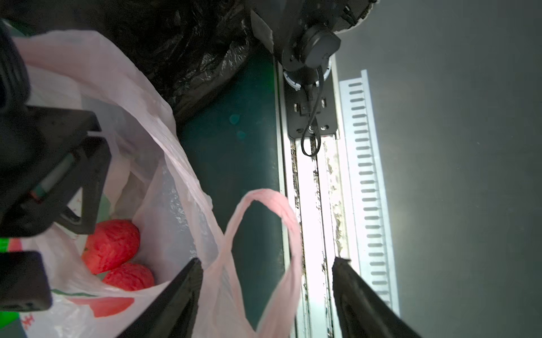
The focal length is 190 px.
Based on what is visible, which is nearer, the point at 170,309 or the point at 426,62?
the point at 170,309

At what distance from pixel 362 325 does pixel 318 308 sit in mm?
227

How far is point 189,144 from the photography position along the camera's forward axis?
32.3 centimetres

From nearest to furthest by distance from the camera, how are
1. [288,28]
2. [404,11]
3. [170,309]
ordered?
[170,309] < [288,28] < [404,11]

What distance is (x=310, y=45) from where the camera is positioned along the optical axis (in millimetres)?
173

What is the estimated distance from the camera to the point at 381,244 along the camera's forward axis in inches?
9.66

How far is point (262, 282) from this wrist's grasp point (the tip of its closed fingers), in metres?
0.212

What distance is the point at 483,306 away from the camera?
217mm

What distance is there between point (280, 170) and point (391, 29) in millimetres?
247

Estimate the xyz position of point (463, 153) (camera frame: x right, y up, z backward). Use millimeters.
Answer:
(244, 13, -236)

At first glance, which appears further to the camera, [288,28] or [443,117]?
[443,117]

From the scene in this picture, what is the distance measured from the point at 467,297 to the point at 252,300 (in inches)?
10.44

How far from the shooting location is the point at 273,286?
0.891 feet

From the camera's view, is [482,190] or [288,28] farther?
[482,190]

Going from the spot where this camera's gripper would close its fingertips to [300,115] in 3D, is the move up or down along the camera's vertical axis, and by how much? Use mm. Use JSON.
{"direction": "up", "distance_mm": 118}

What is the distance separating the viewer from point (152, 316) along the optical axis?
62 millimetres

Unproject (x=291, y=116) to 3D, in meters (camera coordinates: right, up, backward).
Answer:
(0.034, 0.067, -0.282)

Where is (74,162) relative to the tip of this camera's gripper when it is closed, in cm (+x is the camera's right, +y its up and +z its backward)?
(-13.7, 5.1, -3.8)

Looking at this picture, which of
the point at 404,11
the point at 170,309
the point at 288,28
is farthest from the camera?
the point at 404,11

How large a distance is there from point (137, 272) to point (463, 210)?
44.6cm

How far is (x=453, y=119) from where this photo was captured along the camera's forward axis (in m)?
0.242

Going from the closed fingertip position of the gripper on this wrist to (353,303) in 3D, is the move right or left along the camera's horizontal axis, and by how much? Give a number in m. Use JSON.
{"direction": "right", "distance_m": 0.034}

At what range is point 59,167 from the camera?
4.90 inches

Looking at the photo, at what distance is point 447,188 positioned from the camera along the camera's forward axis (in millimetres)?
236

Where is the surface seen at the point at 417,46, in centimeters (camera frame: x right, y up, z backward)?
(20.5, 15.2, -25.9)

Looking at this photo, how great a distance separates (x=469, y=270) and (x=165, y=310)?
0.322 metres

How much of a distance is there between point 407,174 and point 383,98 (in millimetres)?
101
